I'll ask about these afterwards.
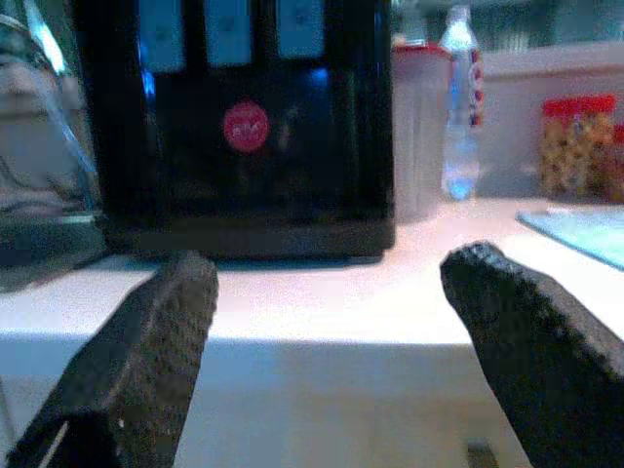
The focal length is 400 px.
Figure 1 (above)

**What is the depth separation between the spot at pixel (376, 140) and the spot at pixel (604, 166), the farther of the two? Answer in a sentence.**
The front-to-back separation from the spot at pixel (376, 140) back to the spot at pixel (604, 166) is 8.1 inches.

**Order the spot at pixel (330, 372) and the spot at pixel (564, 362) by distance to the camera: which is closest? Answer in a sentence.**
Of the spot at pixel (564, 362) and the spot at pixel (330, 372), the one nearer the lens is the spot at pixel (564, 362).

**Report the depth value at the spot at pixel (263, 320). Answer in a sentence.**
The spot at pixel (263, 320) lies at roughly 9.5 inches from the camera.

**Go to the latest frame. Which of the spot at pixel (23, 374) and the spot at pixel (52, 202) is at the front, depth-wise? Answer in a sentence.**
Of the spot at pixel (23, 374) and the spot at pixel (52, 202), the camera is closer to the spot at pixel (23, 374).

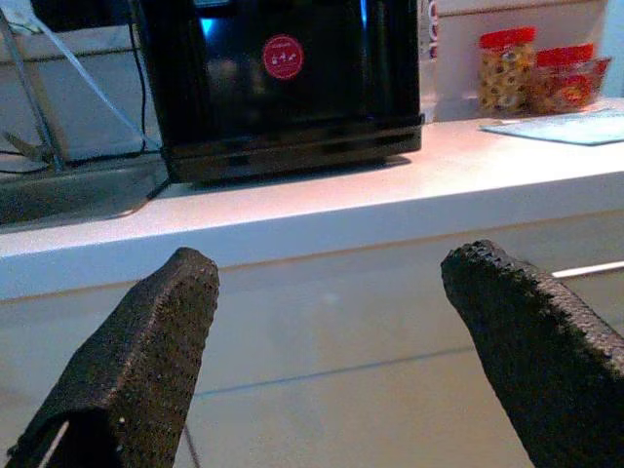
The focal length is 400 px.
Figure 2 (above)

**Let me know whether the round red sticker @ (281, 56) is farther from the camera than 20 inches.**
No

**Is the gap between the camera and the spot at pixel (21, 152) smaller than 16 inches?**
No

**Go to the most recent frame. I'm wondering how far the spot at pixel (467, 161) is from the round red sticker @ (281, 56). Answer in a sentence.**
A straight line from the round red sticker @ (281, 56) to the spot at pixel (467, 161) would be 9.1 inches long.

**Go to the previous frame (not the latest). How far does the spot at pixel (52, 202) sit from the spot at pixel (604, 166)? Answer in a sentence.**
The actual distance between the spot at pixel (604, 166) and the spot at pixel (52, 202) is close to 38.7 inches.

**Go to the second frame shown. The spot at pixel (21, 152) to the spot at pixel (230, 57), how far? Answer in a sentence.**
distance from the spot at pixel (21, 152) to the spot at pixel (230, 57) is roughly 22.2 inches

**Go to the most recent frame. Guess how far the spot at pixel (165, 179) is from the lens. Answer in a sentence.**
From the lens, the spot at pixel (165, 179) is about 19.4 inches away.

